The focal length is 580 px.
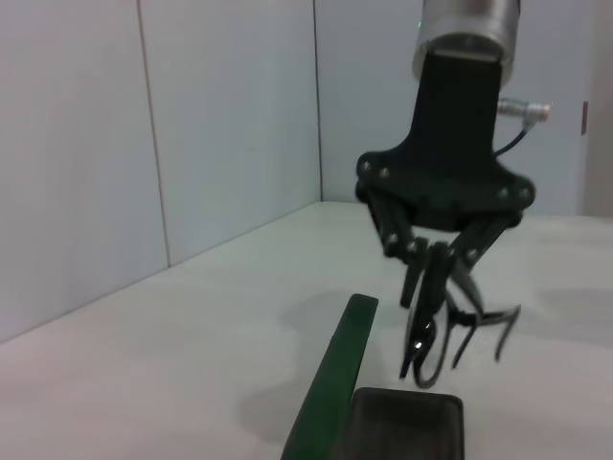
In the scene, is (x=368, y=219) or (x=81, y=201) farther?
(x=368, y=219)

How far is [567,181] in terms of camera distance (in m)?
0.81

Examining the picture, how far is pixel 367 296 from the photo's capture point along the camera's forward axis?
34.5 cm

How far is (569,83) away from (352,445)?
635 mm

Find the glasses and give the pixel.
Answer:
(465, 317)

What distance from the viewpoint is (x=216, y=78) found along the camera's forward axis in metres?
0.69

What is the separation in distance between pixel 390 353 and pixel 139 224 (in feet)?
1.00

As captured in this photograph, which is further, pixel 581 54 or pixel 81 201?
pixel 581 54

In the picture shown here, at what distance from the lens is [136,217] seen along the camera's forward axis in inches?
23.75

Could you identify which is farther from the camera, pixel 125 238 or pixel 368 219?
pixel 368 219

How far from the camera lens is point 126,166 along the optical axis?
582 mm

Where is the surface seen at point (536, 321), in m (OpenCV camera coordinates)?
(0.195, 0.073, 0.485)

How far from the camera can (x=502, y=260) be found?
64.2 centimetres

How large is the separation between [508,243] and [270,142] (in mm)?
343

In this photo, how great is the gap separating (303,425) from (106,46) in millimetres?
444

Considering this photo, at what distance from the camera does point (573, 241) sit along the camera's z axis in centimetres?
69.6

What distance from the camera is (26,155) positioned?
0.48 m

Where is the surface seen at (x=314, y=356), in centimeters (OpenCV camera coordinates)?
(1.1, 9.4, 44.3)
